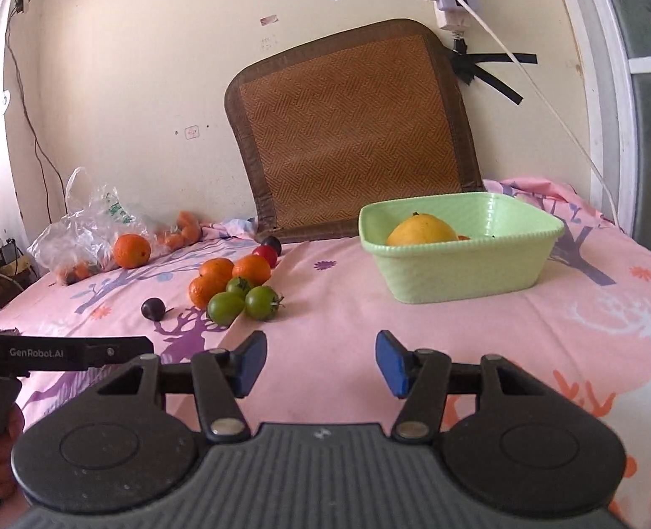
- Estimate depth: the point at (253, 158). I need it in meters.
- approx. 0.522 m
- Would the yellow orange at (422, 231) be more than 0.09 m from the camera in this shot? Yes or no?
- yes
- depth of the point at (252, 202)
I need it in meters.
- approx. 0.568 m
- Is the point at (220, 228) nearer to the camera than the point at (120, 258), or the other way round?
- the point at (120, 258)
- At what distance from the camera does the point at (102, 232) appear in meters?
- approx. 0.508 m
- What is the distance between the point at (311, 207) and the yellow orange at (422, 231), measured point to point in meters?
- approx. 0.331 m
